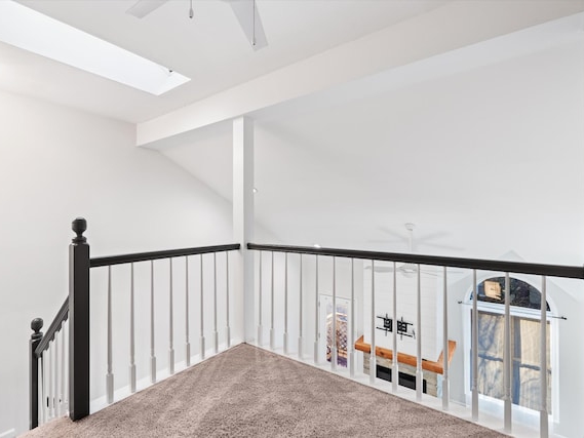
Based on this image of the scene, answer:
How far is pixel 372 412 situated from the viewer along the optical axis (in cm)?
179

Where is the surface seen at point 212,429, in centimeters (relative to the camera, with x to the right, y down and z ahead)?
(-41, 108, 163)

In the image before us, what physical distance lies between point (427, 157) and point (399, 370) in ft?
11.4

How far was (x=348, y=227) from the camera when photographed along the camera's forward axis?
486cm

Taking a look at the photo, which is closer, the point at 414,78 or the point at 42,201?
the point at 414,78

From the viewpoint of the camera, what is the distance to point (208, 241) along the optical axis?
5.17 m

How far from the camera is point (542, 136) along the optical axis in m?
2.49

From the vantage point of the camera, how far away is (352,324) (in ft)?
7.85

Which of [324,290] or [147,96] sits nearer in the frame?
[147,96]

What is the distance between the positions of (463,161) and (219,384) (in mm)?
2726

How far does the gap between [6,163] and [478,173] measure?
177 inches

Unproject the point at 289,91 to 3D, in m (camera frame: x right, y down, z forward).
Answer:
(-0.02, -1.02, 2.56)

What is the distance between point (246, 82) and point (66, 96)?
1882mm

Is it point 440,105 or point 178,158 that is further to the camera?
point 178,158

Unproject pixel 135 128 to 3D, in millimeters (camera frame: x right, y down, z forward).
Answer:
(-2026, -1170, 4064)

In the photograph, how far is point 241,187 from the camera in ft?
9.61

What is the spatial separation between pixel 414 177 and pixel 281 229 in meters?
2.89

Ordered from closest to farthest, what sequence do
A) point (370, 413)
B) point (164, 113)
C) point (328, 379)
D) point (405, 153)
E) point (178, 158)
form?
point (370, 413) → point (328, 379) → point (405, 153) → point (164, 113) → point (178, 158)

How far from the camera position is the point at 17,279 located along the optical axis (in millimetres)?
3103

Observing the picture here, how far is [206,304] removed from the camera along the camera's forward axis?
5006 mm

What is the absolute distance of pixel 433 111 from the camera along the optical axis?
258cm

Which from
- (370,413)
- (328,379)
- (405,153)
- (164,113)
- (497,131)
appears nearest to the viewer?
(370,413)

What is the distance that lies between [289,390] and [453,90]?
238 cm
